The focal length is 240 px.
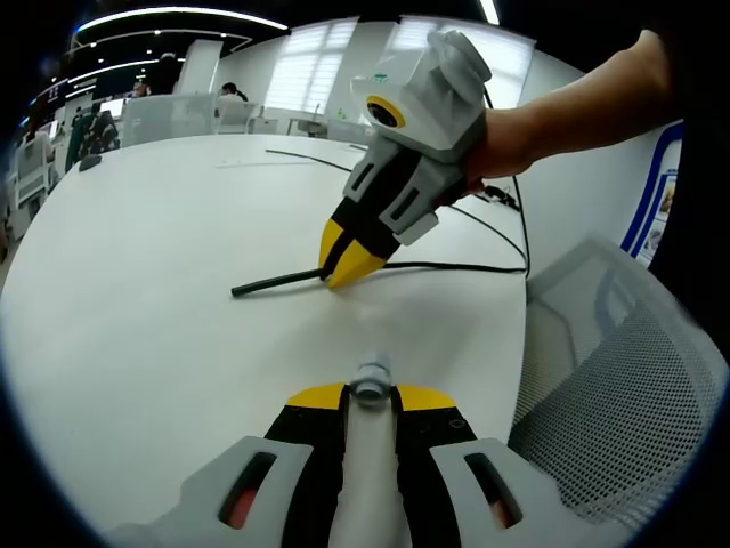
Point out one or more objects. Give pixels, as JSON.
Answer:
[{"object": "cable gland", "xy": [370, 375]}]

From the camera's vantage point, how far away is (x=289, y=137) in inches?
39.69

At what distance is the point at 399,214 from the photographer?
165mm

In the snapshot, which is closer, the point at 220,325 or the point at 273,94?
the point at 220,325

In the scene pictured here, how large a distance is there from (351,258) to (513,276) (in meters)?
0.324

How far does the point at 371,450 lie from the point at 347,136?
6.474 feet

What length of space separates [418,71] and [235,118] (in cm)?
328.2

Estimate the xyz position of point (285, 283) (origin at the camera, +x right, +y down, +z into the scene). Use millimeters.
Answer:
(-65, 6, 183)

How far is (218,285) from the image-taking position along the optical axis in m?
0.161

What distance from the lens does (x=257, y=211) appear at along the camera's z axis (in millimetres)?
276

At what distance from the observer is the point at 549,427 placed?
0.375ft

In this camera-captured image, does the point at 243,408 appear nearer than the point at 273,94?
Yes

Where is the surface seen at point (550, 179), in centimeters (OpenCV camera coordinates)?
(182.9, -97.0, 177.2)

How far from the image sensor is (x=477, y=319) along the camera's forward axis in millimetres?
229

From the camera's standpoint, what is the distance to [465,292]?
267 millimetres

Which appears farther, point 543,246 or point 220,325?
point 543,246

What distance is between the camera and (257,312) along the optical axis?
15.6 cm

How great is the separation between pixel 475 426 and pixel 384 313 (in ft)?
0.374
